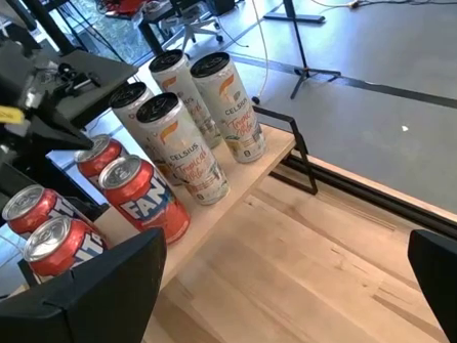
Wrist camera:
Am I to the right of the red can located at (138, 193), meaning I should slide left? yes
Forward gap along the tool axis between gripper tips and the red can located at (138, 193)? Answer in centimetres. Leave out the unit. 25.1
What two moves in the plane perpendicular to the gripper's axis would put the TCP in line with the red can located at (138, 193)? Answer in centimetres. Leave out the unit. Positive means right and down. -15.2, 8.4
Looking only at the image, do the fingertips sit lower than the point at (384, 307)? no
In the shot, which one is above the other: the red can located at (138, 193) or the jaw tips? the red can located at (138, 193)
